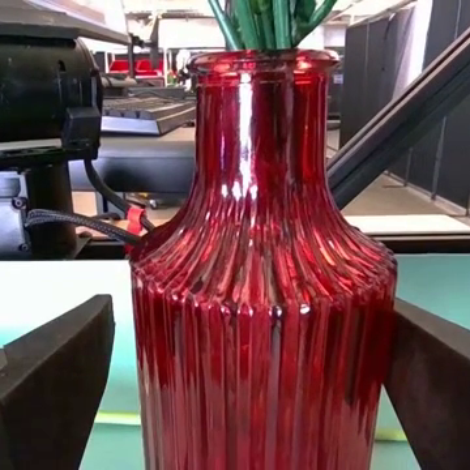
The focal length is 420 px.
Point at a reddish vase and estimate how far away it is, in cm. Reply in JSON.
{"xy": [264, 282], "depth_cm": 7.7}
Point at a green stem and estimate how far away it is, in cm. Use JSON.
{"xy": [226, 21], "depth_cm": 7.8}
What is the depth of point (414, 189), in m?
3.802
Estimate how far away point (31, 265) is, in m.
0.206
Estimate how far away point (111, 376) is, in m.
0.175
